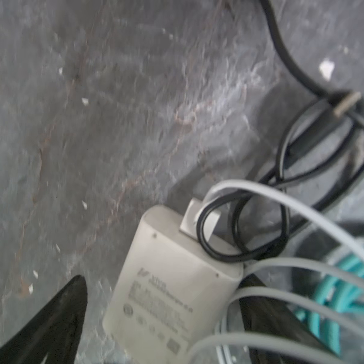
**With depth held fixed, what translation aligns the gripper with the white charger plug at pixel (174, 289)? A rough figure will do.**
Right 0.01 metres, then up 0.01 metres

